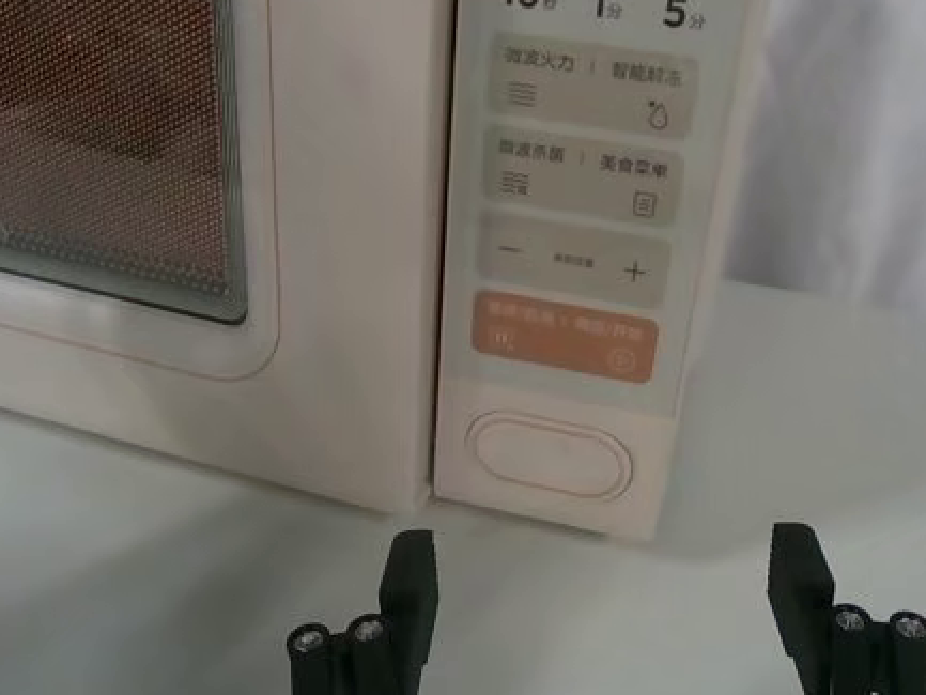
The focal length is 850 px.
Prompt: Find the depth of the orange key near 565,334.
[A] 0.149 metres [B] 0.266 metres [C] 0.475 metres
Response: [B]

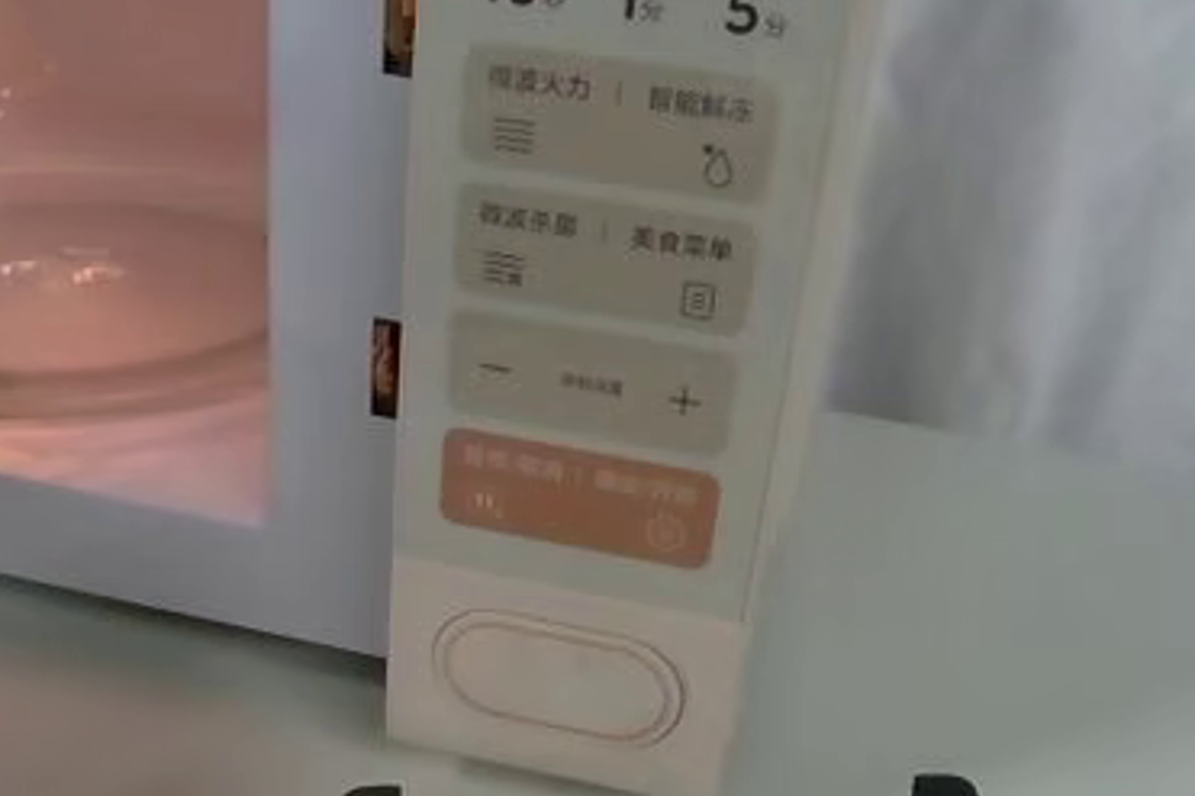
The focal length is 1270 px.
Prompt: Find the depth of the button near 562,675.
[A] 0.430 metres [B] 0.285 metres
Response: [B]

